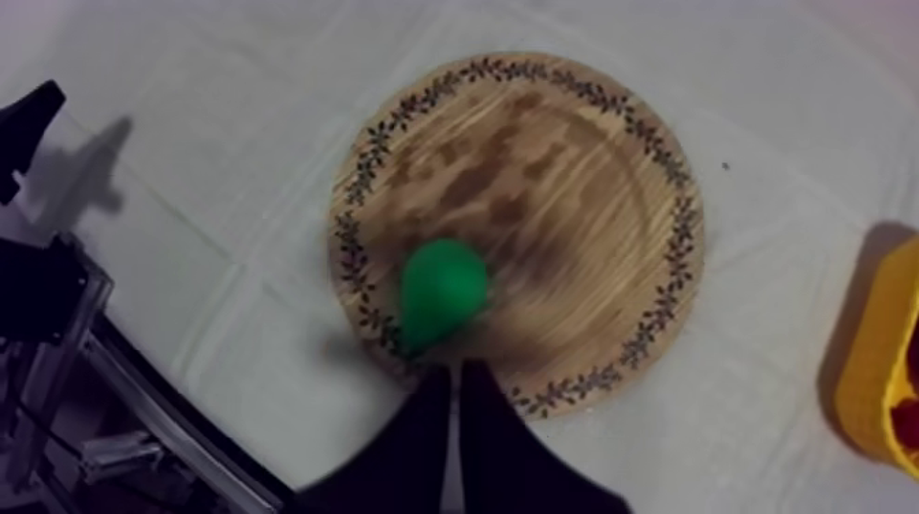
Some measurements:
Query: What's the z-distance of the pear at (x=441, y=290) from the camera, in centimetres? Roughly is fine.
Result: 37 centimetres
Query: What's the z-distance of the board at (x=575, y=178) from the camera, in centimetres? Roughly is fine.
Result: 43 centimetres
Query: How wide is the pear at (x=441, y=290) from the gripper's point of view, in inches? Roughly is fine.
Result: 3 inches
